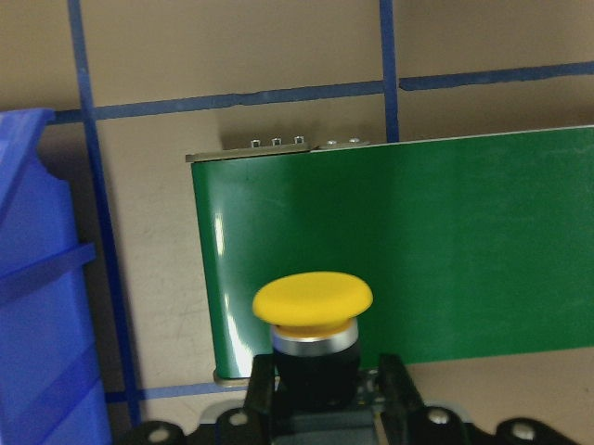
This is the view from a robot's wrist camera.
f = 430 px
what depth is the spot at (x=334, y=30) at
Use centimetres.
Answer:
33.4 centimetres
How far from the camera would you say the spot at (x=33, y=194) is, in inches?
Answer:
11.5 inches
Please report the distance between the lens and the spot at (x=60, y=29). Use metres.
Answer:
0.334 metres
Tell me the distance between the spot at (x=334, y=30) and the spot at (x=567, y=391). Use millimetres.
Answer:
371 millimetres
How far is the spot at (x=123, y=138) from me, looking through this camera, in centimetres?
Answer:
34.6 centimetres
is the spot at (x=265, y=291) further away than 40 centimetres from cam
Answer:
nope
